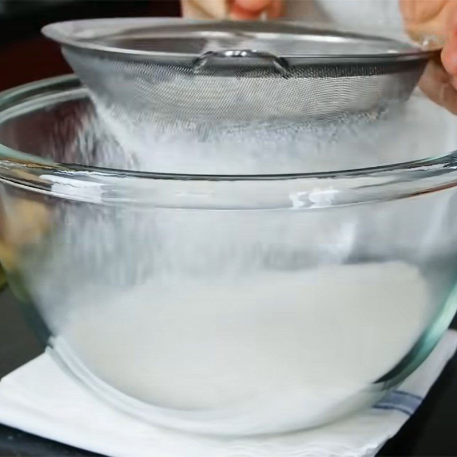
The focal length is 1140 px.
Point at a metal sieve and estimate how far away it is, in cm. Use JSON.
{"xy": [237, 69], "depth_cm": 56.8}
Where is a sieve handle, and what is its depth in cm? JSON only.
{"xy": [241, 55], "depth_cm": 57.2}
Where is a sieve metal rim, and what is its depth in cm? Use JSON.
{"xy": [187, 57], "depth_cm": 56.8}
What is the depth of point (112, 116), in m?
0.617
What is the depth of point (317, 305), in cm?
47.2
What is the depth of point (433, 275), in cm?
49.3
